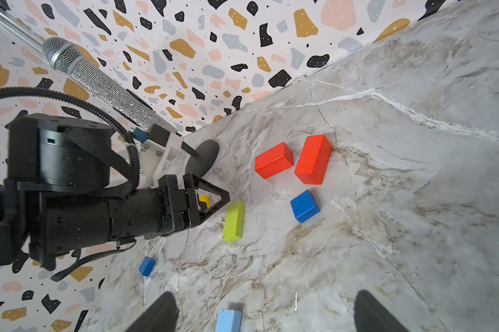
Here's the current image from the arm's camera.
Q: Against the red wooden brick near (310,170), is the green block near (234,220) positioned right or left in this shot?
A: left
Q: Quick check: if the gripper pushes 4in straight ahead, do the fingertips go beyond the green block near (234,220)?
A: no
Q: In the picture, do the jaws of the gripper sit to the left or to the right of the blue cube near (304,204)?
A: left
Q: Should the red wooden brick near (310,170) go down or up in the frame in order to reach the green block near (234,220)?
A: down
